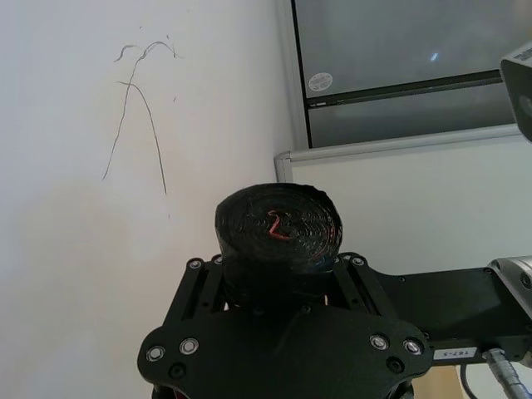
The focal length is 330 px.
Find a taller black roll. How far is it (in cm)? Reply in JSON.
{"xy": [278, 230], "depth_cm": 12.8}
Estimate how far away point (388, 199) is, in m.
0.79
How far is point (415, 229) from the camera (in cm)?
80.8
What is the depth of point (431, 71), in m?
1.16
